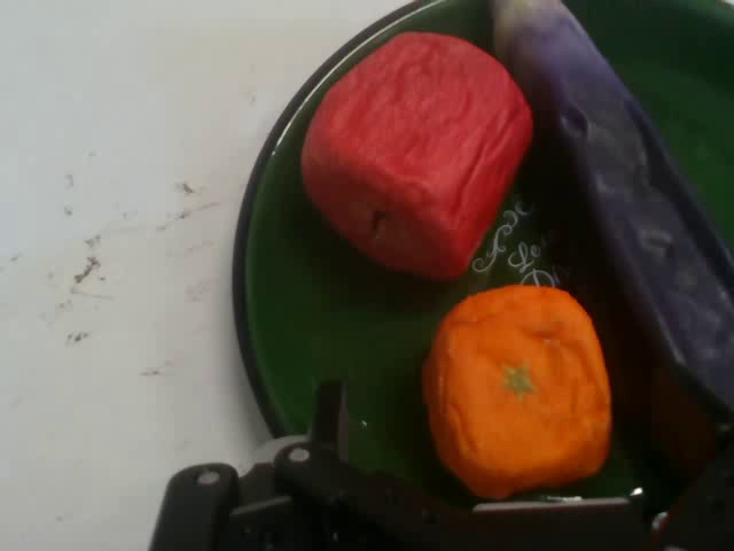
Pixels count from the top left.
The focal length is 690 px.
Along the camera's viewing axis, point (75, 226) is 262 millimeters out.
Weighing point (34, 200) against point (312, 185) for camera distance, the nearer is point (312, 185).
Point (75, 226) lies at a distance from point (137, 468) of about 94 millimeters.
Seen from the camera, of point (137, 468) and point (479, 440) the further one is point (137, 468).
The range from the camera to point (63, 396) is 241 millimeters.
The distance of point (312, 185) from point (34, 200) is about 118 millimeters.
